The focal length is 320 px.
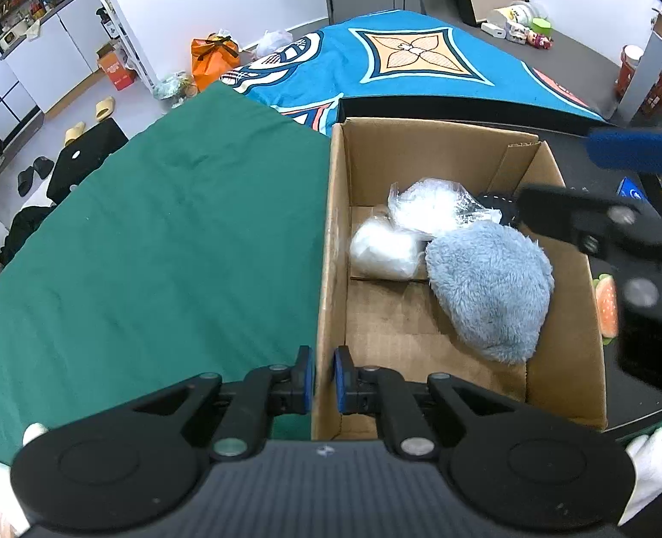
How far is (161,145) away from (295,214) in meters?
0.24

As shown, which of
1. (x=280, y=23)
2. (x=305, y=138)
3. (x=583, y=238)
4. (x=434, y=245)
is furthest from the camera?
(x=280, y=23)

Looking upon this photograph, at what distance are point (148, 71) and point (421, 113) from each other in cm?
128.7

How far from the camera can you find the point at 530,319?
15.9 centimetres

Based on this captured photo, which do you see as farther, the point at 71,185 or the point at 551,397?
the point at 71,185

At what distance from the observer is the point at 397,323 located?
0.22 metres

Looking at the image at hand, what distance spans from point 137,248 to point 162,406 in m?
0.28

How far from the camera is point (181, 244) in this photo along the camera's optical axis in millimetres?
291

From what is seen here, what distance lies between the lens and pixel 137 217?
1.032 ft

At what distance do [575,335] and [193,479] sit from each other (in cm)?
19.2

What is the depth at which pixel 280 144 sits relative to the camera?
1.083ft

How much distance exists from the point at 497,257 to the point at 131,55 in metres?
1.68

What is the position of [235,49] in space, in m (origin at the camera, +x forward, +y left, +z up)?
(0.957, 0.351, 0.827)

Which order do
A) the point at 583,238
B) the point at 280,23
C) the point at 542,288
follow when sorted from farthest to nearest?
the point at 280,23
the point at 542,288
the point at 583,238

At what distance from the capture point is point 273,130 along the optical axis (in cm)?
34.2

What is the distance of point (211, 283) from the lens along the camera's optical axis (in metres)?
0.27

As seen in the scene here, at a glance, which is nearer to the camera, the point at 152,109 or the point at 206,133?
the point at 206,133

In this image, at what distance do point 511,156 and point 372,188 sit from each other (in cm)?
11.0

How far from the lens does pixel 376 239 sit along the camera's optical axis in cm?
20.9

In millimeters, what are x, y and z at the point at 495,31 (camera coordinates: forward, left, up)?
(455, -340, 490)

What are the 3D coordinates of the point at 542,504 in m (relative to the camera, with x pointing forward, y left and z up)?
(0.035, -0.037, -0.041)

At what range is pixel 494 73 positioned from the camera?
0.35m
